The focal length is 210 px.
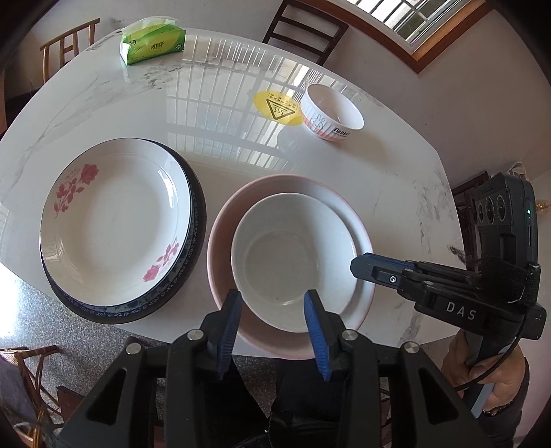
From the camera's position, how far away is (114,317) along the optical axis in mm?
137

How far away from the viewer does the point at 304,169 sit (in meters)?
0.292

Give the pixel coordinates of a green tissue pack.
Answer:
(152, 43)

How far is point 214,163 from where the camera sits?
24.3 cm

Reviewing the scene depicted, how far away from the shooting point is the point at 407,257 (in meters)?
0.328

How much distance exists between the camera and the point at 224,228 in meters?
0.148

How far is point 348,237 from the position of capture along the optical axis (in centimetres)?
18.6

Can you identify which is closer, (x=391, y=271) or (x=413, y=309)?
(x=391, y=271)

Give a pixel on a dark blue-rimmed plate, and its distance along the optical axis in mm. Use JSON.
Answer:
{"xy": [197, 221], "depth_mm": 188}

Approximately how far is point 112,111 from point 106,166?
13.6 cm

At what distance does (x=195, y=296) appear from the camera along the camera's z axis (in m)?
0.192

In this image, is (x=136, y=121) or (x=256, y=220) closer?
(x=256, y=220)

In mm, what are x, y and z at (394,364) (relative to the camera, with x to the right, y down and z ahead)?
(47, 48, 60)

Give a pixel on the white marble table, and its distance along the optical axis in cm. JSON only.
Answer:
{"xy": [396, 179], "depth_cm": 39.0}

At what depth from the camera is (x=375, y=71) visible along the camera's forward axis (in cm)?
80.0

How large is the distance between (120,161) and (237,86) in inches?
9.92

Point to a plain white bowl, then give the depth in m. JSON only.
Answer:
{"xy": [286, 255], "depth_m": 0.210}

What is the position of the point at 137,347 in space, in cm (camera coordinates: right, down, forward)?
(-5.3, 4.3, 6.3)

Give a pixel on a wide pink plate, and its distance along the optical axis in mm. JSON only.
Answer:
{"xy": [348, 214], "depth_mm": 191}

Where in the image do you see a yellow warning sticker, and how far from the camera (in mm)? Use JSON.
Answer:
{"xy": [276, 109], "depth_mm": 316}

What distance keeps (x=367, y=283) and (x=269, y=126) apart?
26.1 cm

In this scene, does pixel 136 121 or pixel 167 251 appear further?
pixel 136 121

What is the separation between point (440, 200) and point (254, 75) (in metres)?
0.602
